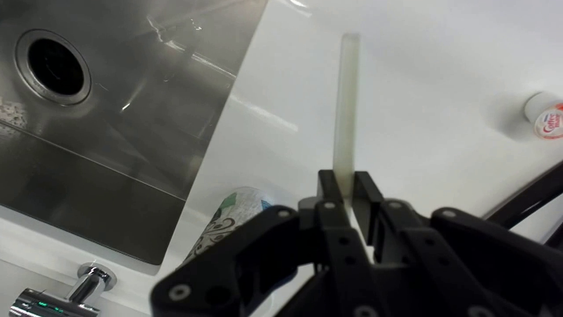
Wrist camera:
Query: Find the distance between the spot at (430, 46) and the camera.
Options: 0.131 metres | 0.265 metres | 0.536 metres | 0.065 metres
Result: 0.265 metres
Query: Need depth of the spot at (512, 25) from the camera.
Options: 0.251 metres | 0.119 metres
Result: 0.251 metres
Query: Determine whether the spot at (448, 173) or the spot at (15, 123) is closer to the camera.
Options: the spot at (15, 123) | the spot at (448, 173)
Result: the spot at (448, 173)
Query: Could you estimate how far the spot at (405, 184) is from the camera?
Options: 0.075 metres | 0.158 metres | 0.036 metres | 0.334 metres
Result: 0.334 metres
